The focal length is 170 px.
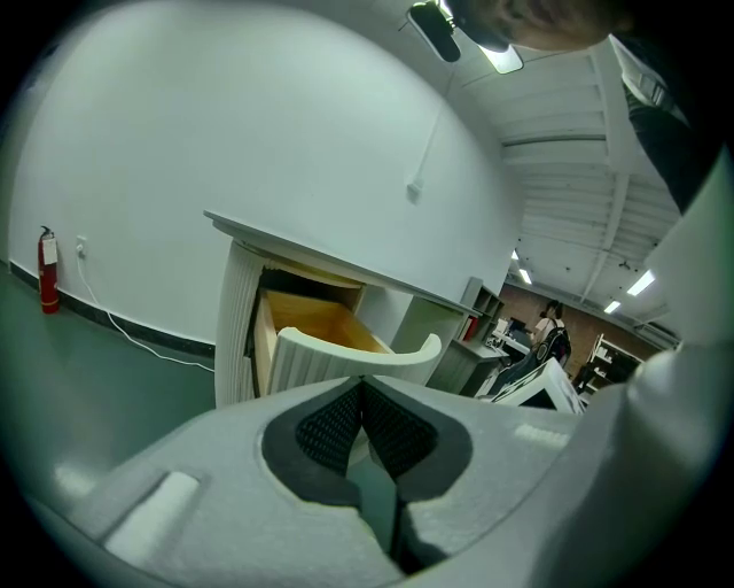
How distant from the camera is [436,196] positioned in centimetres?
103.8

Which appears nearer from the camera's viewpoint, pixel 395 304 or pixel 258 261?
pixel 258 261

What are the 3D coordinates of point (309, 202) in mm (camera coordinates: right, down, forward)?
(-270, -417, 721)

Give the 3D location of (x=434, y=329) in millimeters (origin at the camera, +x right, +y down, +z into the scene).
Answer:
(307, 166, 763)

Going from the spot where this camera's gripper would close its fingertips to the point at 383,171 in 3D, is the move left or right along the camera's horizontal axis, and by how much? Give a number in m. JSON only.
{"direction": "right", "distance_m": 0.078}

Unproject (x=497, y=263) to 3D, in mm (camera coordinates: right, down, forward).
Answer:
(1516, -347, 1739)

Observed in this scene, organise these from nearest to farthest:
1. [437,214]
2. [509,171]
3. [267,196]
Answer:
[267,196] < [437,214] < [509,171]

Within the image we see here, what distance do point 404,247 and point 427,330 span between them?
53.7 cm

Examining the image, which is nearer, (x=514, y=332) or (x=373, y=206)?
(x=373, y=206)

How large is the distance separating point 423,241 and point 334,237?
61.3cm

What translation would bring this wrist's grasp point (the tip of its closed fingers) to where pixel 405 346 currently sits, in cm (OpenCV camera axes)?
(18.6, 22.2, 75.2)

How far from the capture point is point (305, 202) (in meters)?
0.71

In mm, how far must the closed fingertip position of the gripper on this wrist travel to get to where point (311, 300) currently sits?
345

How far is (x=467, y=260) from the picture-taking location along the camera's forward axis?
1413mm

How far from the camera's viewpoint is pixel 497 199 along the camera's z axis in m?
1.40

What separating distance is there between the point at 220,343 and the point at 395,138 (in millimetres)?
1204

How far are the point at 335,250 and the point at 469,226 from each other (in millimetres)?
1171

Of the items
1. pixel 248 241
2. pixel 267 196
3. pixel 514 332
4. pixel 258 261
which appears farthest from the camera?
pixel 514 332

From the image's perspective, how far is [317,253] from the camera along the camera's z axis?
0.22 meters

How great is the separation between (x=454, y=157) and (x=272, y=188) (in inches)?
49.00

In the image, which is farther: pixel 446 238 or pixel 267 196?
pixel 446 238

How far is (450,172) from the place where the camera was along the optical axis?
1.03m

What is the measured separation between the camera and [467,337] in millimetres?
1586

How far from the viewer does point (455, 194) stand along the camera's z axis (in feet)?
3.65

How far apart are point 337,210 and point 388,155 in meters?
0.44

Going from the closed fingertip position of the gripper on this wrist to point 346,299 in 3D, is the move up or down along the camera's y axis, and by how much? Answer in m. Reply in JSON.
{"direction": "up", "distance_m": 0.037}

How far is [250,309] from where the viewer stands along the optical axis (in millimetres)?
291
